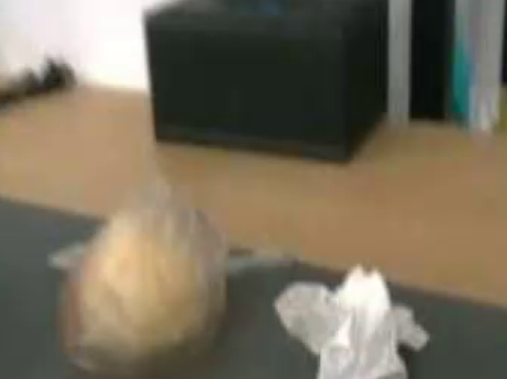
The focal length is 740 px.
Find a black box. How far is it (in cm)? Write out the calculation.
Pixel: (277, 70)
Opposite edges: (149, 70), (388, 74)
Span in the image = sqrt((388 - 149)**2 + (74 - 70)**2) = 239 px
Physical span ~ 22.7 cm
Depth = focal length * physical span / span in the image = 740 * 22.7 / 239 = 70.3 cm
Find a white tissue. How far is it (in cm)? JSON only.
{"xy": [352, 325], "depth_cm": 38.2}
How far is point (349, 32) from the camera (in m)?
0.61
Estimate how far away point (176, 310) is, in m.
0.41
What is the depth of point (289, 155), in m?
0.67
